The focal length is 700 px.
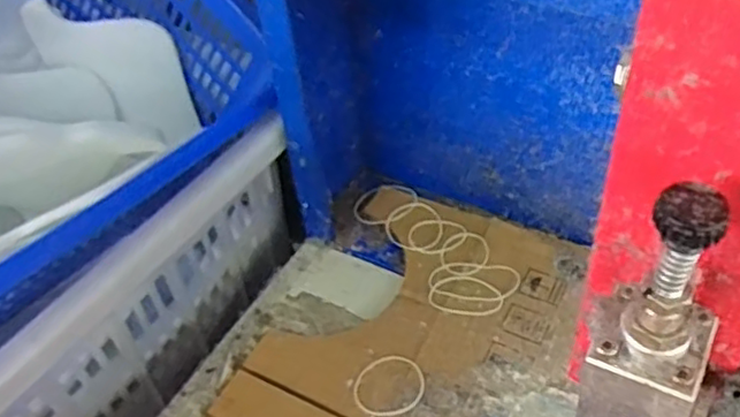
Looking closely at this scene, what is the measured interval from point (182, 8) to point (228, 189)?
0.730ft

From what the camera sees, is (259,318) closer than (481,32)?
No

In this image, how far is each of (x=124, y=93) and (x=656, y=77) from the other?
66.0cm

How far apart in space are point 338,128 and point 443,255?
0.523 ft

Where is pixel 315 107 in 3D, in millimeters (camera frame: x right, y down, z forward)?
(-48, -92, 646)

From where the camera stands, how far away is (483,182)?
671 millimetres

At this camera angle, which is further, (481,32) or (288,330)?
(288,330)

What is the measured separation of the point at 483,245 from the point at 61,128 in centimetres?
39.7

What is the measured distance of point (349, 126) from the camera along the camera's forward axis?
693 millimetres

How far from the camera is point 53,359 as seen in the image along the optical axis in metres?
0.503

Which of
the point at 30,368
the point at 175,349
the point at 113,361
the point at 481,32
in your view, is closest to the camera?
the point at 30,368

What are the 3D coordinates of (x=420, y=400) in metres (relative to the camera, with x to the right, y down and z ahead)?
(0.041, 0.152, 0.555)

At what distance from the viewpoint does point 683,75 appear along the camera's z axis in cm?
17.4

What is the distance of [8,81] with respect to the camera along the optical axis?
2.345ft

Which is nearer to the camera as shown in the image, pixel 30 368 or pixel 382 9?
pixel 30 368

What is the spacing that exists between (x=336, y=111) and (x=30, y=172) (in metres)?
0.276

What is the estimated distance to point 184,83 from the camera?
74.3 centimetres

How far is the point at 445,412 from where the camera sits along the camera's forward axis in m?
0.547

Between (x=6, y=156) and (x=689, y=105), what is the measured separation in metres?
0.596

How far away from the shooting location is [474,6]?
0.557m

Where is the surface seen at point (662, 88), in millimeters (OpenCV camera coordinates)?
(78, -32, 179)

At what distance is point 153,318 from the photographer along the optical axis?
0.660 metres

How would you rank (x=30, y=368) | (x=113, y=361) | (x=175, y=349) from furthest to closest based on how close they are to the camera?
(x=175, y=349), (x=113, y=361), (x=30, y=368)
